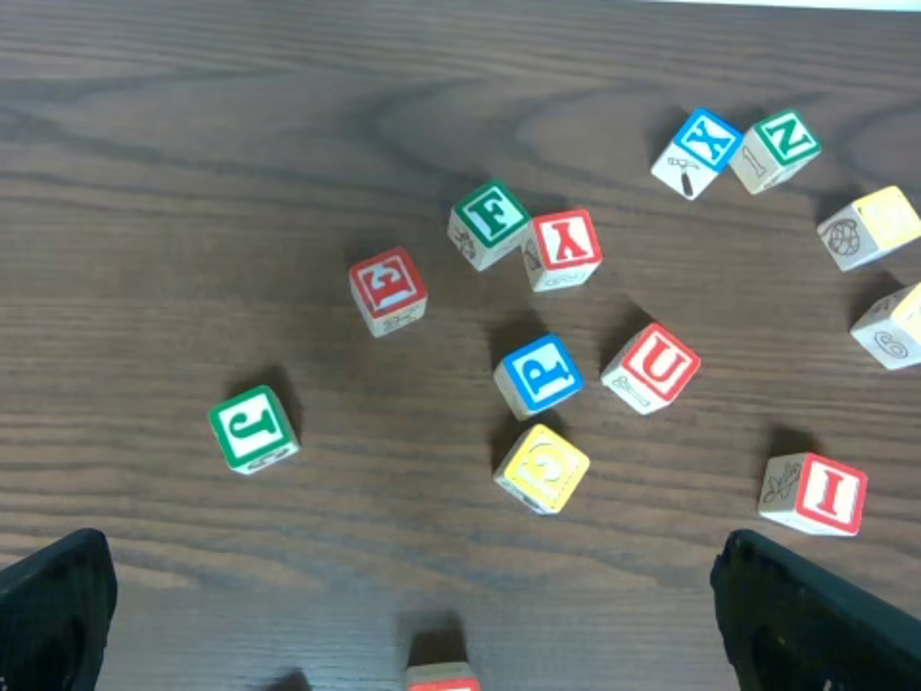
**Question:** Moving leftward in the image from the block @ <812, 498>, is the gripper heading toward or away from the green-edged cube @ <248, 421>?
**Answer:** Toward.

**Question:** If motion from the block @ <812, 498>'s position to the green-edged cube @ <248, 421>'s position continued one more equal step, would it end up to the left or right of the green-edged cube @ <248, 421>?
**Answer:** Left.

